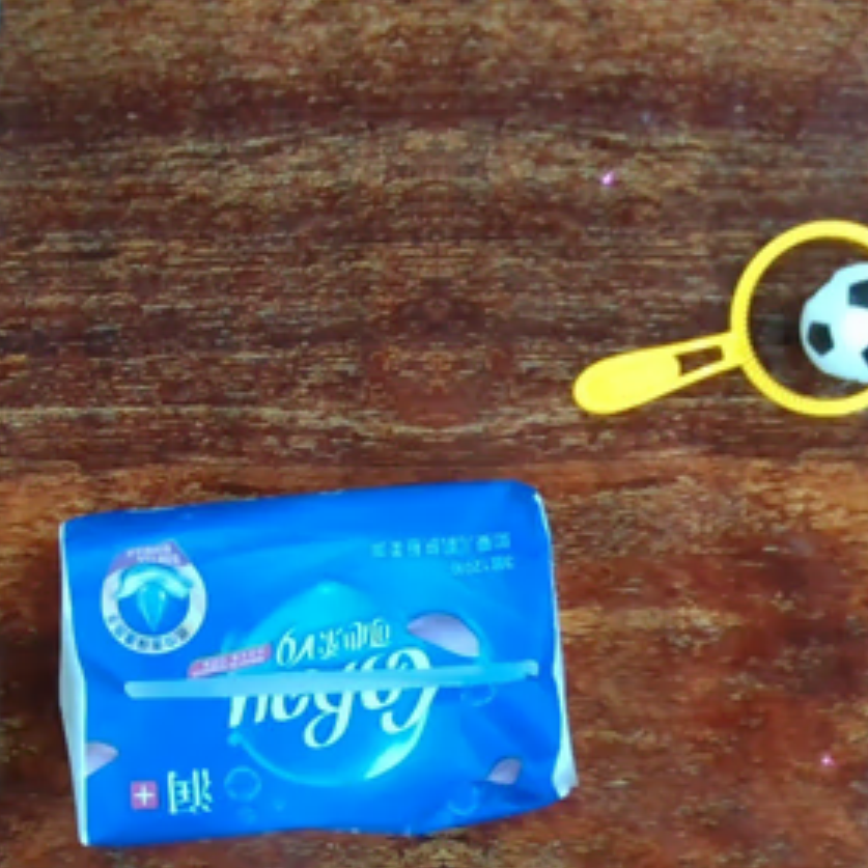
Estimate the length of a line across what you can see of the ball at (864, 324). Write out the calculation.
True span ≈ 3.5 cm
Endpoints: (864, 266), (864, 384)
Span in pixels = 384 − 266 = 118 px
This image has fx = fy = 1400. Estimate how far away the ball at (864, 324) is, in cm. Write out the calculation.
Depth = focal length × true span / span in pixels = 1400 × 3.5 / 118 = 41.5 cm
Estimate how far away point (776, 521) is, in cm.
44.9
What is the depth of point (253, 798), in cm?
39.7
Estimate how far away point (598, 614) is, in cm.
44.8
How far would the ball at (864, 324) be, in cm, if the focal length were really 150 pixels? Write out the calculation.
Depth = focal length × true span / span in pixels = 150 × 3.5 / 118 = 4.4 cm
